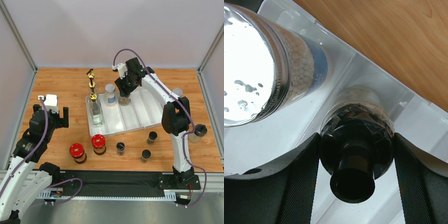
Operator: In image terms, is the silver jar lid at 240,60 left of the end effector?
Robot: yes
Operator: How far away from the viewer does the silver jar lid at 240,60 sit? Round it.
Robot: ~3 inches
